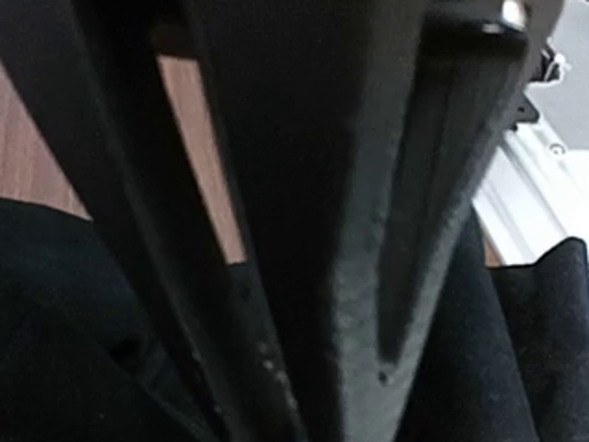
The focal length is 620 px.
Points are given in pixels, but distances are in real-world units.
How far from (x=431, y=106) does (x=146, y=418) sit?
0.406 feet

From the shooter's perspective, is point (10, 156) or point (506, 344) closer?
point (506, 344)

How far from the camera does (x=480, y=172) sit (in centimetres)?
8.3

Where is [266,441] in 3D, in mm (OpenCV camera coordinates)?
(-4, 31, 84)

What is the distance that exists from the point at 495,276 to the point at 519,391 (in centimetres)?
7.7

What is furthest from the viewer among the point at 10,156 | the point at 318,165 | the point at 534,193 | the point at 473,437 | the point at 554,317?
the point at 534,193

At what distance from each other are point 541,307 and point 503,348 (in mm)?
49

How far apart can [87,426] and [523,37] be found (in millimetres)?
150

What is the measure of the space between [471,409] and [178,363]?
0.113m

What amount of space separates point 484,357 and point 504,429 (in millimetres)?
23

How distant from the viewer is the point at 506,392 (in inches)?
6.47

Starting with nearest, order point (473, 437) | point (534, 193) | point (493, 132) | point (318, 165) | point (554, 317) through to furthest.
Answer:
point (318, 165) → point (493, 132) → point (473, 437) → point (554, 317) → point (534, 193)

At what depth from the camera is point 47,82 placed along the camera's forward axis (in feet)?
0.214

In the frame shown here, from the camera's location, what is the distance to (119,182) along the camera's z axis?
0.067 meters

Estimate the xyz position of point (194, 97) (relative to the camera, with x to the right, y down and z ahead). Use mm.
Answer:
(-54, -66, 328)

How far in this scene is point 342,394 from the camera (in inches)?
2.62

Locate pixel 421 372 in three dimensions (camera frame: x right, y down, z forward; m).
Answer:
(0.038, 0.045, 0.179)

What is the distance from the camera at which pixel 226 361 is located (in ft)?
0.254

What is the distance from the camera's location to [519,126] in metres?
0.361

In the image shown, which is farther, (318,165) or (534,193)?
(534,193)

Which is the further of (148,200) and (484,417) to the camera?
(484,417)

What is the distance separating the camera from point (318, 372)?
6.5 cm

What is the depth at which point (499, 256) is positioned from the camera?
27.6 centimetres
